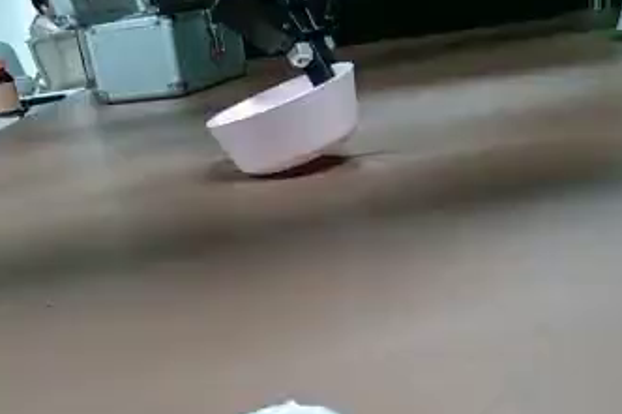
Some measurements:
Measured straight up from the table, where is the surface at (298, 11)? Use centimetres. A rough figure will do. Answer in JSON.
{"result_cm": 11}
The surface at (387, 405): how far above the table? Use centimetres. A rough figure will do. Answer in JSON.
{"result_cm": 0}
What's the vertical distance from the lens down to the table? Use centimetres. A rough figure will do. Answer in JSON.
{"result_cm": 12}
